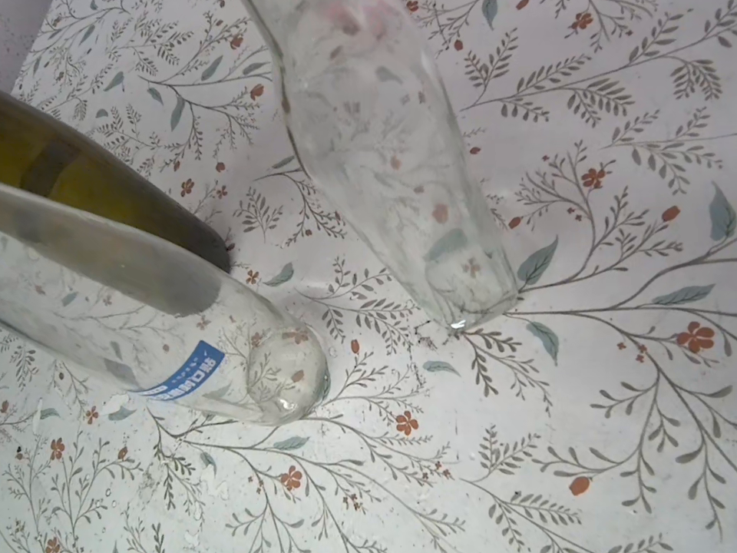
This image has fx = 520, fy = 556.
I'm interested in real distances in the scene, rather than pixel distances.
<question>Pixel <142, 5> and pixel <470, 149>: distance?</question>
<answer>Straight line: 48.2 cm.</answer>
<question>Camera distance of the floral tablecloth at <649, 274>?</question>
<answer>Roughly 30.3 cm.</answer>
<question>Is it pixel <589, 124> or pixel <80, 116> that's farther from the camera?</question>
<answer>pixel <80, 116></answer>
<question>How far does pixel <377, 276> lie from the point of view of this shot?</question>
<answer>37.3 cm, roughly.</answer>
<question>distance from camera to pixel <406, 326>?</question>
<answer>Approximately 35.0 cm.</answer>
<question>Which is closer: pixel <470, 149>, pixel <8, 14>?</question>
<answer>It looks like pixel <470, 149> is nearer.</answer>
